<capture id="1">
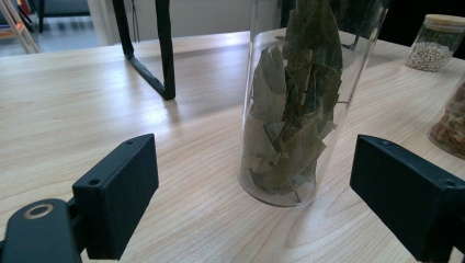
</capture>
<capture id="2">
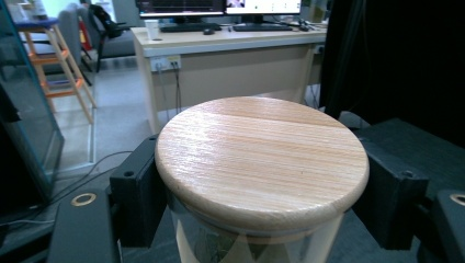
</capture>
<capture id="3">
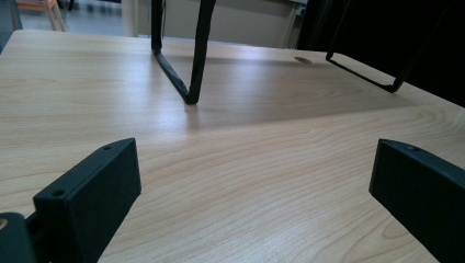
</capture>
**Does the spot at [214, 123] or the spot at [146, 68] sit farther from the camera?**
spot at [146, 68]

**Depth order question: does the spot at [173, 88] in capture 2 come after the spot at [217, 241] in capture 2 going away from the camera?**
Yes.

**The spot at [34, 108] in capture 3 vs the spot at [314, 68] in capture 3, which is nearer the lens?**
spot at [34, 108] in capture 3

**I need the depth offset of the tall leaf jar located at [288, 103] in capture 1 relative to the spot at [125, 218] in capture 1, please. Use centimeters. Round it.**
6

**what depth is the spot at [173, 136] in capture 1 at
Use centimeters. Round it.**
24

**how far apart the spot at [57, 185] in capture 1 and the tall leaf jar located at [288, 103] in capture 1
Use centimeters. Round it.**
18

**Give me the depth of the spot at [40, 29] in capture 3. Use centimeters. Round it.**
202

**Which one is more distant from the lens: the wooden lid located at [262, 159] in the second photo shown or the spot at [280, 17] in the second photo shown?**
spot at [280, 17] in the second photo shown

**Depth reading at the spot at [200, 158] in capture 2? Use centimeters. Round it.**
7

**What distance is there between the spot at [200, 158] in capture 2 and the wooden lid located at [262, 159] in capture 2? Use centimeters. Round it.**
2

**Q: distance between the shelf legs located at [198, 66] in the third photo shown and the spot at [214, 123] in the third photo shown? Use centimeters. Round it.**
7

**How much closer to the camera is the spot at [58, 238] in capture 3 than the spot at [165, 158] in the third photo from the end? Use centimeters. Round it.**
16

